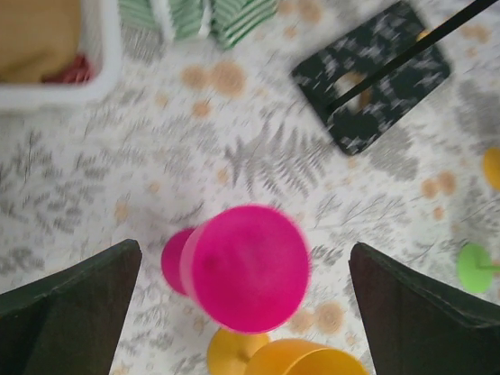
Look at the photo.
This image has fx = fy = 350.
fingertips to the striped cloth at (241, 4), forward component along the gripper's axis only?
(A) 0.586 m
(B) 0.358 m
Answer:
(B)
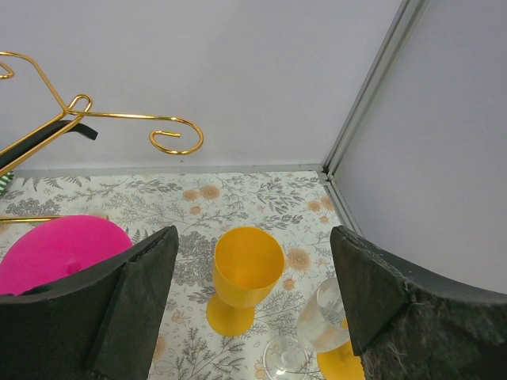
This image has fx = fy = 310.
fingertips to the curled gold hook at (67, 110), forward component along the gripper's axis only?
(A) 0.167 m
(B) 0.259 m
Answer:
(A)
